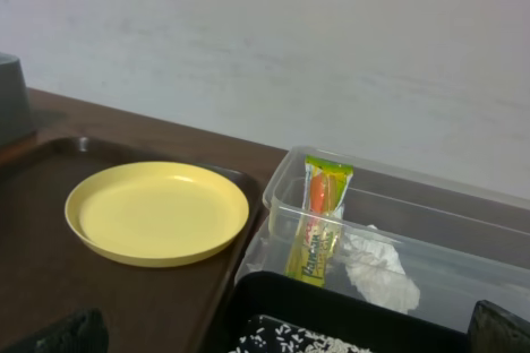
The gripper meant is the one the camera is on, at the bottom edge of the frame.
Relative to the hand, does the snack wrapper fall on the left or right?
Right

Would the snack wrapper remain out ahead of the end effector after it moves 20 cm forward? Write 1 for yes and 0 for no.
1

How far must the jaws travel forward to reach the level of the plate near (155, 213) (centimetres)?
28.8 cm

For the next grasp on the white tissue, shift left or shift right?
Right

The plate: left or right of the hand?
Left

Approach-axis distance from fingertips to the white tissue, please. Give it in centimetres.
19.8 cm

